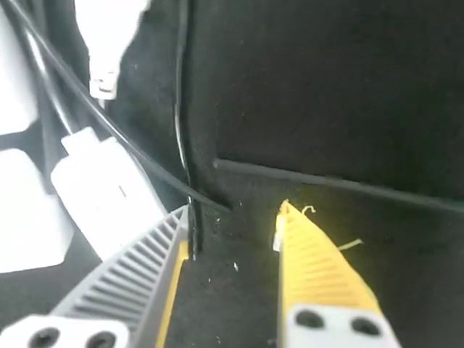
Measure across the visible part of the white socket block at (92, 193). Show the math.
True span ≈ 3.5 cm
Edge pixels: (68, 210), (136, 163)
Span in pixels = √((136 − 68)² + (210 − 163)²) = 83 px
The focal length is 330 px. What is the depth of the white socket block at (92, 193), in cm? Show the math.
Distance from the camera = focal length × true span / span in pixels = 330 × 3.5 / 83 = 13.9 cm
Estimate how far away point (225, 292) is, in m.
0.172
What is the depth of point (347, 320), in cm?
7.4
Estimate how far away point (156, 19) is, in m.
0.129
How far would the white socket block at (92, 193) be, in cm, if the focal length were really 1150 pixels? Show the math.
Distance from the camera = focal length × true span / span in pixels = 1150 × 3.5 / 83 = 48.5 cm
